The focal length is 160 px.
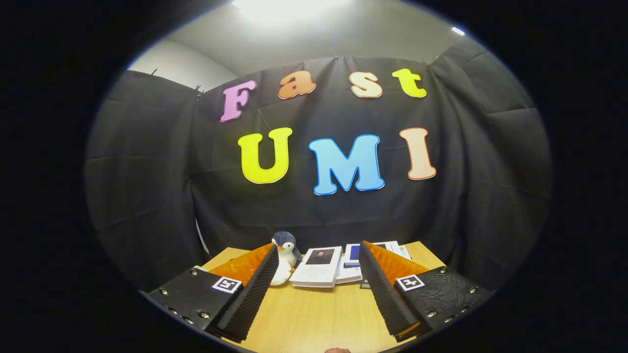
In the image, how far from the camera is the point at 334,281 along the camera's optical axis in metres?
0.456

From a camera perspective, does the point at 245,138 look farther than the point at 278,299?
Yes

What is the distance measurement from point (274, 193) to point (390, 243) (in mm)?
642

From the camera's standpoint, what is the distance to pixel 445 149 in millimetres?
664

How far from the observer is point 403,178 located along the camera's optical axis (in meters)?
0.737

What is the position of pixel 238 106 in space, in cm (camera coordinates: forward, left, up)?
(85.8, 53.5, 58.3)

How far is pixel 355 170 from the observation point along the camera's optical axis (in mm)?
773

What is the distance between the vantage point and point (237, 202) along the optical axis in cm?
87.6

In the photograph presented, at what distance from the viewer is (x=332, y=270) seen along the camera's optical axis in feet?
1.656

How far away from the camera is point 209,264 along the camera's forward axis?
0.638 meters

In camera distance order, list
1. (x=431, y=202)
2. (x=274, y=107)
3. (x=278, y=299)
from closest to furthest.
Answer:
1. (x=278, y=299)
2. (x=431, y=202)
3. (x=274, y=107)

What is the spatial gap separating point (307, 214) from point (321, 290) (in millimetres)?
451

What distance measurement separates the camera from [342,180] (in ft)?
2.575

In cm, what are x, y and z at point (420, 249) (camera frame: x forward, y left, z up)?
(62.0, -50.5, -38.1)

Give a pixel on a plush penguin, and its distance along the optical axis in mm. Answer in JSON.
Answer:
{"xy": [286, 258], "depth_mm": 613}

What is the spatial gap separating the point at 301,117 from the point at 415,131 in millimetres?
618

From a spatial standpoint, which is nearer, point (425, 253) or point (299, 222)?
point (425, 253)

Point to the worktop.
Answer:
[314,318]

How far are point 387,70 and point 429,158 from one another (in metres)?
0.683
